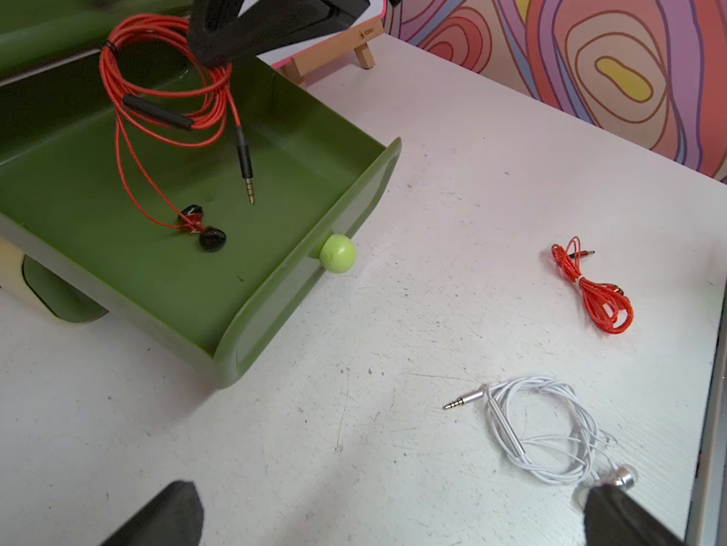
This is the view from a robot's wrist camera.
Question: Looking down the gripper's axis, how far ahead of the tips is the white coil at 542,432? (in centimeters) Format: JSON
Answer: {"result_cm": 13.5}

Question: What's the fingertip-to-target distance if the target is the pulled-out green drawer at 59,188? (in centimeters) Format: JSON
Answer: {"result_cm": 26.3}

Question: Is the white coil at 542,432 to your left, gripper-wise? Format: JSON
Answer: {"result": false}

